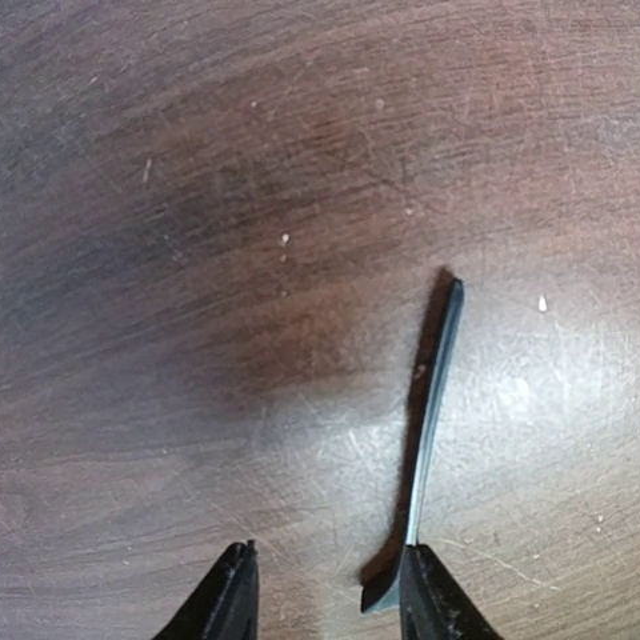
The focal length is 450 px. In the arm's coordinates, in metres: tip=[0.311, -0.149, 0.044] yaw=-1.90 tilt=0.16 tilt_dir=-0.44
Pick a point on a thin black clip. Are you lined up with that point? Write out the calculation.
Thin black clip: at (427, 427)
Spot straight below the gripper: (327, 478)
Offset right in the image ≈ 0.028 m
Offset up in the image ≈ 0.017 m
Image right, in the arm's axes = (cos(yaw), sin(yaw)) = (cos(-1.90), sin(-1.90)) = (-0.323, -0.946)
Image up, in the arm's axes = (-sin(yaw), cos(yaw)) = (0.946, -0.323)
Move = offset right × image right + offset up × image up = 0.028 × (-0.323, -0.946) + 0.017 × (0.946, -0.323) = (0.007, -0.032) m
Goal = tip + move = (0.311, -0.149) + (0.007, -0.032) = (0.318, -0.181) m
Distance to move = √(0.007² + (-0.032)²) = 0.033 m
Lined up (within 0.02 m)? 0.033 ≥ 0.02, so no
